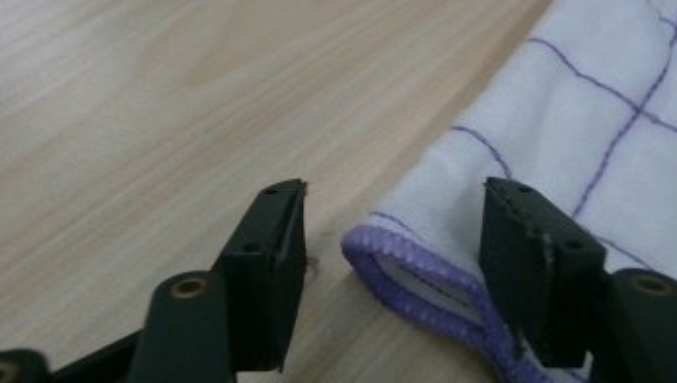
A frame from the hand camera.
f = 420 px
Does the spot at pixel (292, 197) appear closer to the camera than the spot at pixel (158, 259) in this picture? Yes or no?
Yes
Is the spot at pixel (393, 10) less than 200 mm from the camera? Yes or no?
Yes
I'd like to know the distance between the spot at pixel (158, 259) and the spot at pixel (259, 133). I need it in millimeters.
~46 mm
